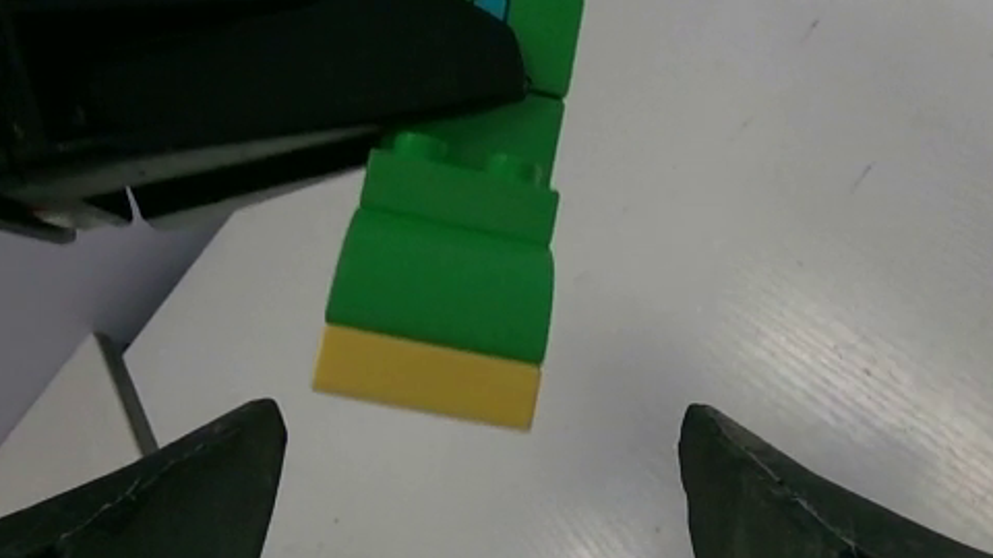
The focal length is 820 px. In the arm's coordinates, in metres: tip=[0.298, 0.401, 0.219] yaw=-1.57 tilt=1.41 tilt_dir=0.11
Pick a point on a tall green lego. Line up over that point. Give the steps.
Tall green lego: at (441, 296)
Where the gripper would land: (477, 423)
Error right in the picture ≈ 0.017 m (measured parallel to the ground, though from here the point appears left of the landing spot)
Error up in the picture ≈ 0.005 m
Picture right, in the arm's axes = (cos(yaw), sin(yaw)) = (cos(-1.57), sin(-1.57)) = (0.001, -1.000)
Picture up, in the arm's axes = (-sin(yaw), cos(yaw)) = (1.000, 0.001)
Move = error right × picture right + error up × picture up = 0.017 × (0.001, -1.000) + 0.005 × (1.000, 0.001) = (0.005, -0.017) m
Target = tip + move = (0.298, 0.401) + (0.005, -0.017) = (0.303, 0.384) m
Length of the move = √(0.005² + (-0.017)²) = 0.018 m
Lined up already (within 0.02 m)? 0.018 < 0.02, so yes
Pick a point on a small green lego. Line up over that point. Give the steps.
Small green lego: at (501, 201)
Where the gripper would land: (477, 423)
Error right in the picture ≈ 0.023 m
Error up in the picture ≈ 0.023 m
Picture right, in the arm's axes = (cos(yaw), sin(yaw)) = (cos(-1.57), sin(-1.57)) = (0.001, -1.000)
Picture up, in the arm's axes = (-sin(yaw), cos(yaw)) = (1.000, 0.001)
Move = error right × picture right + error up × picture up = 0.023 × (0.001, -1.000) + 0.023 × (1.000, 0.001) = (0.023, -0.023) m
Target = tip + move = (0.298, 0.401) + (0.023, -0.023) = (0.321, 0.378) m
Length of the move = √(0.023² + (-0.023)²) = 0.033 m
Lined up already (within 0.02 m)? 0.033 ≥ 0.02, so no
